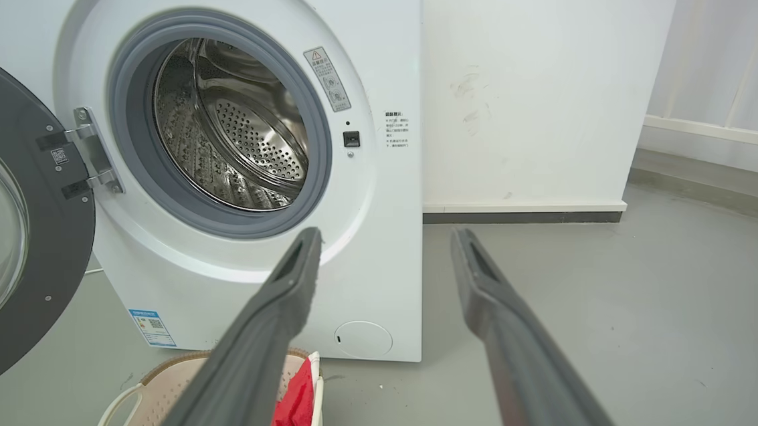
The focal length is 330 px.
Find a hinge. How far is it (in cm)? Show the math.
Position in the image: (83, 136)
Opposite edges: (73, 112), (103, 184)
Span in the image = √((103 - 73)² + (184 - 112)²) = 78 px
True span ≈ 11.6 cm
Depth = focal length · true span / span in the image = 330 · 11.6 / 78 = 49.1 cm
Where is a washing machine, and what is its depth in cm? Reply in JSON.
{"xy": [186, 114], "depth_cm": 79.4}
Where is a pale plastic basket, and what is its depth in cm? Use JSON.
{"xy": [157, 391], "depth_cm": 53.7}
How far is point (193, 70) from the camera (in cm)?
80.2
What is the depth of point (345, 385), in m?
0.669
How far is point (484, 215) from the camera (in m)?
1.134
